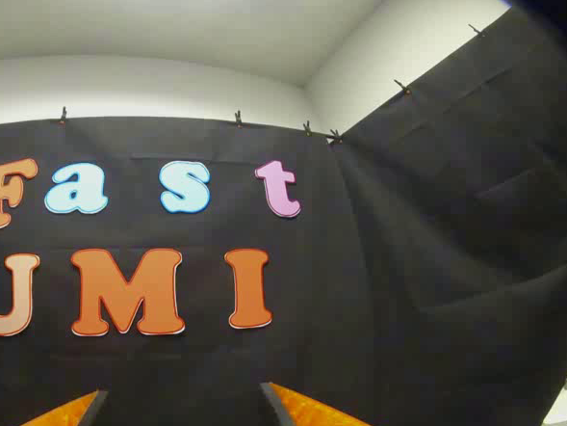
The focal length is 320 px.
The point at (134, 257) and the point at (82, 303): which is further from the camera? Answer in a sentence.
Ranking the point at (134, 257) and the point at (82, 303) by depth, the farther comes out as the point at (134, 257).

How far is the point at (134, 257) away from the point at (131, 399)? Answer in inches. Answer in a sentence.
The actual distance between the point at (134, 257) and the point at (131, 399) is close to 23.1 inches.

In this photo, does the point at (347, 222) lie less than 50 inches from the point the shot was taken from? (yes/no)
no

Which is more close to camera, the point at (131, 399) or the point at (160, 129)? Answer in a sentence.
In the comparison between the point at (131, 399) and the point at (160, 129), the closer to the camera is the point at (131, 399).

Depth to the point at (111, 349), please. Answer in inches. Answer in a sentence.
The point at (111, 349) appears at a camera distance of 33.0 inches.

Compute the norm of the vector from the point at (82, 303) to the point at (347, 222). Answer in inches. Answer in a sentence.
The direct distance between the point at (82, 303) and the point at (347, 222) works out to 48.0 inches.

